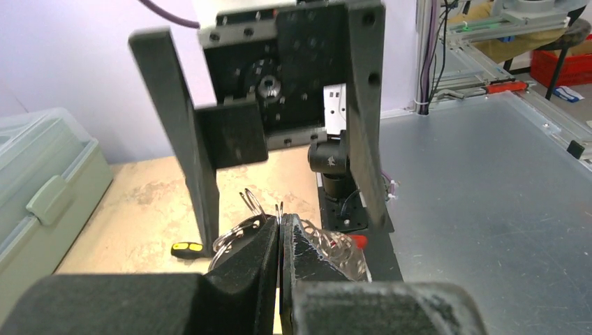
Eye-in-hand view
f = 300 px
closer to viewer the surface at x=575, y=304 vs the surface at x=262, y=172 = surface at x=575, y=304
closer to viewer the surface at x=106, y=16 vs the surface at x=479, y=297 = surface at x=479, y=297
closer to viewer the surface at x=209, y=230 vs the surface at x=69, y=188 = surface at x=209, y=230
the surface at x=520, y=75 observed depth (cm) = 223
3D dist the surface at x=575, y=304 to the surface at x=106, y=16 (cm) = 97
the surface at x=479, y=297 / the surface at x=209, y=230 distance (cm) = 42
